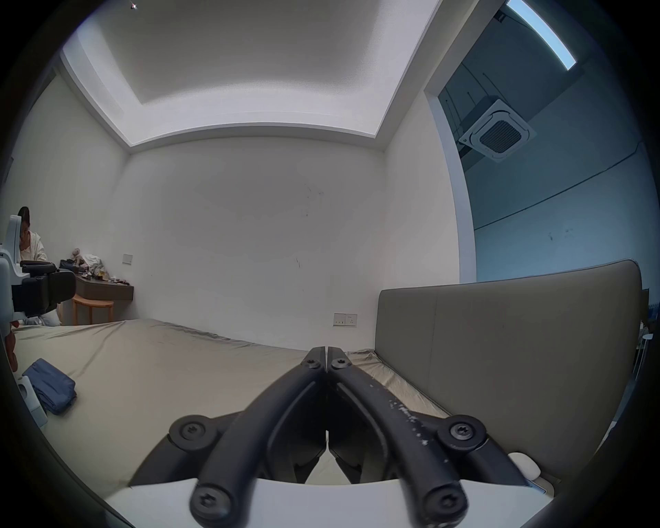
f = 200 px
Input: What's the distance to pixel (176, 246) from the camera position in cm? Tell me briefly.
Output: Its depth is about 136 cm.
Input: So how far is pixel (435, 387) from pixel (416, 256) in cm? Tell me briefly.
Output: Estimated: 73 cm.
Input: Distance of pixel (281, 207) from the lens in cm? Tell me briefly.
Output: 152 cm, roughly.
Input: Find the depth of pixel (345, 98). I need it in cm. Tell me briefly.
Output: Somewhere near 130 cm.
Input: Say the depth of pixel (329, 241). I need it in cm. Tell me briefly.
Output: It's about 153 cm away.
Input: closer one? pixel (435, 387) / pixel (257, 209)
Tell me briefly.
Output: Pretty sure it's pixel (435, 387).
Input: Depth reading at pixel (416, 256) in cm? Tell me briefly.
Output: It's 109 cm away.
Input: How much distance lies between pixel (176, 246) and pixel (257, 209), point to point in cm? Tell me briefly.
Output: Estimated: 81 cm.
